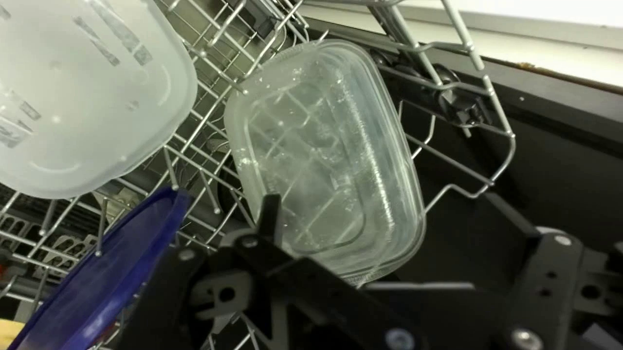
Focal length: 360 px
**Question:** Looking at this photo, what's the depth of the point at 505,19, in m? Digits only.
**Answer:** 0.303

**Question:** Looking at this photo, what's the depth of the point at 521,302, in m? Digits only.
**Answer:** 0.080

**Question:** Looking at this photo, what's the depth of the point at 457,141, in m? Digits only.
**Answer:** 0.330

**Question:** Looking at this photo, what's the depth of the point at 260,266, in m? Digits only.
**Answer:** 0.104

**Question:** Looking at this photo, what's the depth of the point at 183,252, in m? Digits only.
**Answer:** 0.107

